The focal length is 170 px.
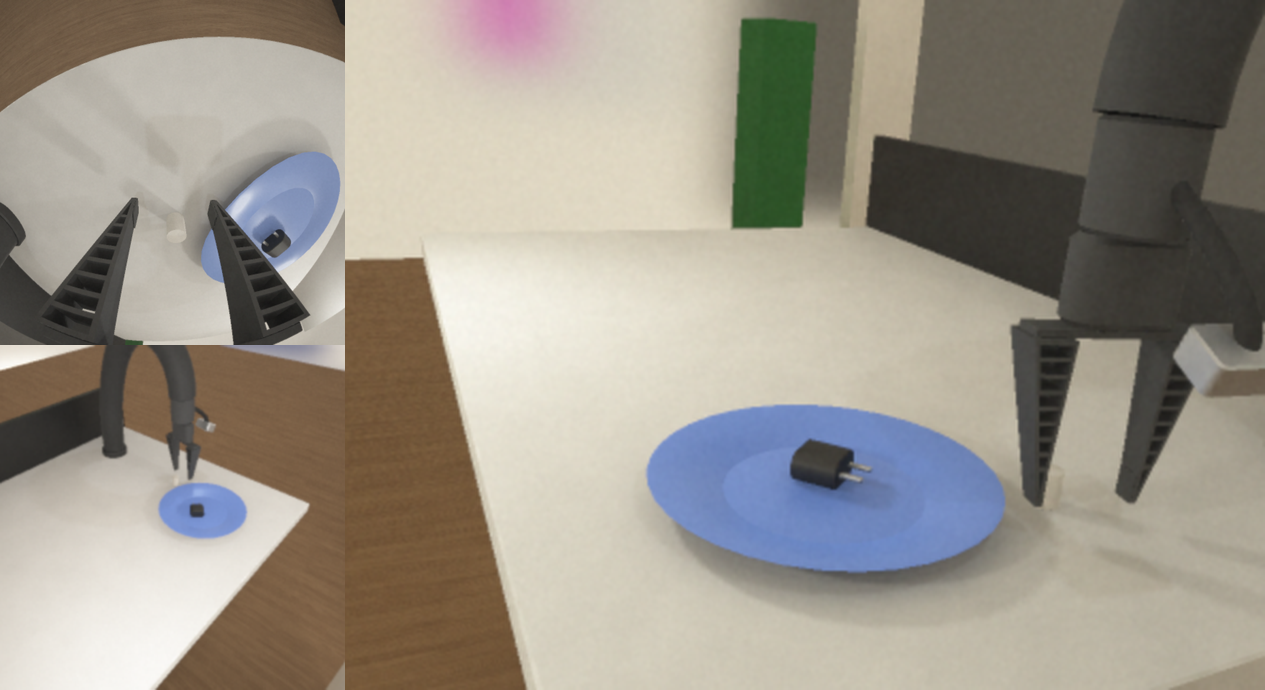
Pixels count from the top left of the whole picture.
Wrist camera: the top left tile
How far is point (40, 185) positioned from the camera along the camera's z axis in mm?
154

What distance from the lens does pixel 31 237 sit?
194mm

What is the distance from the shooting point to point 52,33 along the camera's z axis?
61.2cm

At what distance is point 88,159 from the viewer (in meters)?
0.15

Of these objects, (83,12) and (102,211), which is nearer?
(102,211)

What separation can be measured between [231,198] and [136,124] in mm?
124

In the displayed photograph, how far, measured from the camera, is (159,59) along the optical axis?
0.11 metres

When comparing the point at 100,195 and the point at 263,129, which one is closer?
the point at 263,129

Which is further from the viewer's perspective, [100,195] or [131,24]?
[131,24]

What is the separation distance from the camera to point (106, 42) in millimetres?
713

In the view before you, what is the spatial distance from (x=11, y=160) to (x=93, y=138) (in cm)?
13.2

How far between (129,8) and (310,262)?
1413mm

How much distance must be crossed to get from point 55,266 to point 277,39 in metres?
1.55

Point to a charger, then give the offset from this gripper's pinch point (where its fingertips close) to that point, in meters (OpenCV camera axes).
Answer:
(276, 244), offset (0.143, 0.066, 0.035)

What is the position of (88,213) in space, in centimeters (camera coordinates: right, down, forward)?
(-9.7, 4.8, 17.2)

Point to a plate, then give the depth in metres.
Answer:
[284, 206], 0.180 metres

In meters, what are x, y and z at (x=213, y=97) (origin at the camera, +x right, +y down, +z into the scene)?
(0.036, -0.064, 0.129)

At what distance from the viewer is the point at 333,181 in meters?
0.16

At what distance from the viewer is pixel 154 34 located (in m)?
0.72
